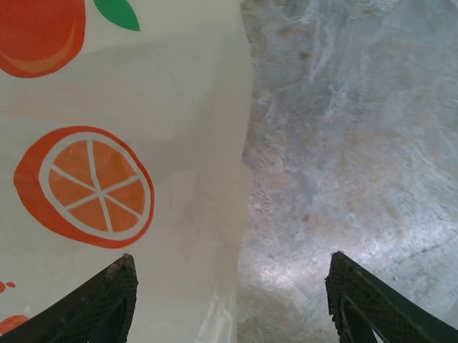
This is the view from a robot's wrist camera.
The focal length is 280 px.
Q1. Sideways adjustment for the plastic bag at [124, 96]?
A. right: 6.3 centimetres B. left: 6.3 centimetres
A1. B

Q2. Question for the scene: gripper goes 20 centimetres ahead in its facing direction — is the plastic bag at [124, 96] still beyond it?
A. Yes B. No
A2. B

